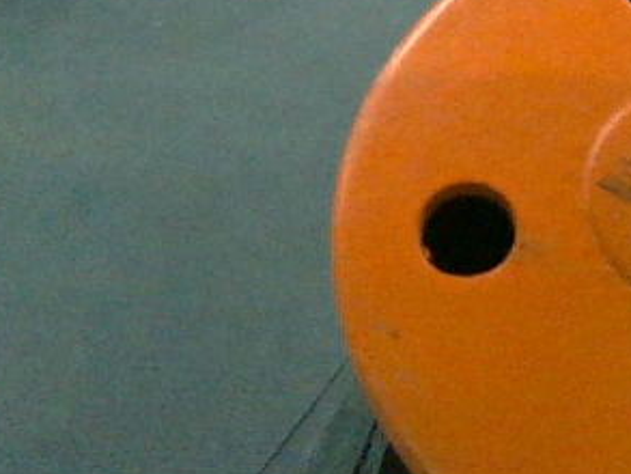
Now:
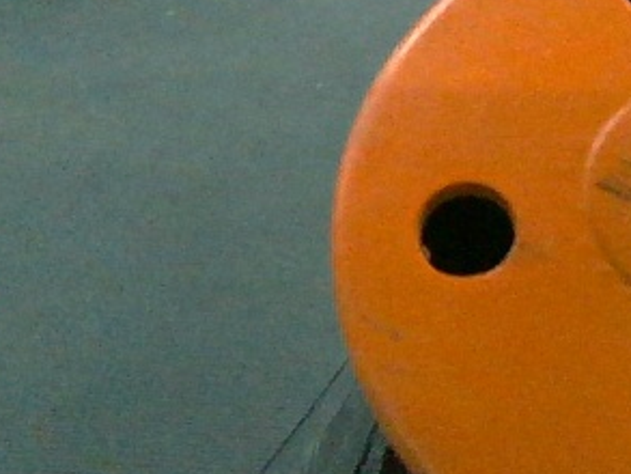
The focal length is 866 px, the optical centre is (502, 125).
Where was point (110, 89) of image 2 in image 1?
[99, 103]
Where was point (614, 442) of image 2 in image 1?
moved
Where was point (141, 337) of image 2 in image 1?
[128, 365]
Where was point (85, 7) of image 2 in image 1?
[73, 16]
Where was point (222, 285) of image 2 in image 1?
[212, 310]
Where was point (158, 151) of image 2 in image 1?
[147, 169]
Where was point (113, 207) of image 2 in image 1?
[100, 228]
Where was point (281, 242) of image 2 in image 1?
[272, 264]
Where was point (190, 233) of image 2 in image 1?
[179, 255]
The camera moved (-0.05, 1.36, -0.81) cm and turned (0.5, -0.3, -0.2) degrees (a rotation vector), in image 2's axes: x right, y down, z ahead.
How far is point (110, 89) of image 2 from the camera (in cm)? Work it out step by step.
In image 1: (99, 103)
Lens distortion: small
With the camera's turn undone = (99, 103) rotated by (-0.5, 0.3, 0.2) degrees = (105, 109)
Parallax in y = 109 − 89 = 20 px
Pixels from centre = 109 − 125 = -16 px
Depth = (focal length × move down − pixels from centre × move ahead) / parallax = (866 × 1.36 − (-16) × (-0.81)) / 20 = (1177.76 − 12.96) / 20 = 1164.8 / 20 = 58.2 cm
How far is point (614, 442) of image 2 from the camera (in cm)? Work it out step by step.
In image 1: it moved, so can't triangulate
Depth ≈ 6.8 cm
